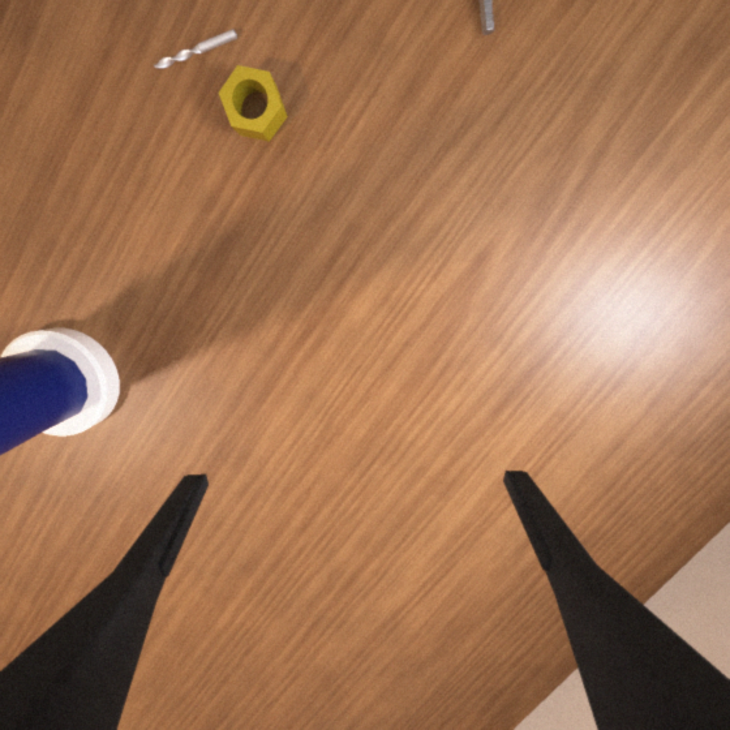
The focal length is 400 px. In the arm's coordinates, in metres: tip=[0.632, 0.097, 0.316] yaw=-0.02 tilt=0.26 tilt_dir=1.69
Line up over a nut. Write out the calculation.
Nut: at (240, 91)
Going straight down, the gripper lands at: (366, 340)
Offset right in the picture: about -0.091 m
Offset up in the picture: about 0.180 m
Picture right, in the arm's axes = (cos(yaw), sin(yaw)) = (cos(-0.02), sin(-0.02)) = (1.000, -0.020)
Picture up, in the arm's axes = (-sin(yaw), cos(yaw)) = (0.020, 1.000)
Move = offset right * picture right + offset up * picture up = -0.091 * (1.000, -0.020) + 0.180 * (0.020, 1.000) = (-0.087, 0.182) m
Goal = tip + move = (0.632, 0.097) + (-0.087, 0.182) = (0.545, 0.279) m
Distance to move = sqrt((-0.087)^2 + 0.182^2) = 0.202 m
Lined up already (within 0.02 m)? 0.202 >= 0.02, so no
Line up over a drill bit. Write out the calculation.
Drill bit: at (198, 48)
Going straight down, the gripper lands at: (366, 340)
Offset right in the picture: about -0.121 m
Offset up in the picture: about 0.211 m
Picture right, in the arm's axes = (cos(yaw), sin(yaw)) = (cos(-0.02), sin(-0.02)) = (1.000, -0.020)
Picture up, in the arm's axes = (-sin(yaw), cos(yaw)) = (0.020, 1.000)
Move = offset right * picture right + offset up * picture up = -0.121 * (1.000, -0.020) + 0.211 * (0.020, 1.000) = (-0.117, 0.213) m
Goal = tip + move = (0.632, 0.097) + (-0.117, 0.213) = (0.515, 0.310) m
Distance to move = sqrt((-0.117)^2 + 0.213^2) = 0.243 m
Lined up already (within 0.02 m)? 0.243 >= 0.02, so no
